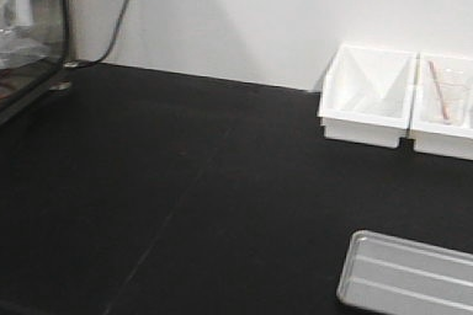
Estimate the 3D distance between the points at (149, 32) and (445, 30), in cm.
64.5
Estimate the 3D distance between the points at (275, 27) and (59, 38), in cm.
53.0
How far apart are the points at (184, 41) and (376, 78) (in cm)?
43.7
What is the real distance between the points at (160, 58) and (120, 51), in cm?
10.1
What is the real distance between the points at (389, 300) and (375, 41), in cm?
63.2
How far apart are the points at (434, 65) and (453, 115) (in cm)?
10.6
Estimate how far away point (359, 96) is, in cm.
127.0
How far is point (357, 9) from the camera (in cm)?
122.6
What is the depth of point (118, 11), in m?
1.406
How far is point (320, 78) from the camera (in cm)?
130.0
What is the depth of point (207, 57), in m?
1.377
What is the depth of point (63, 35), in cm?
146.8
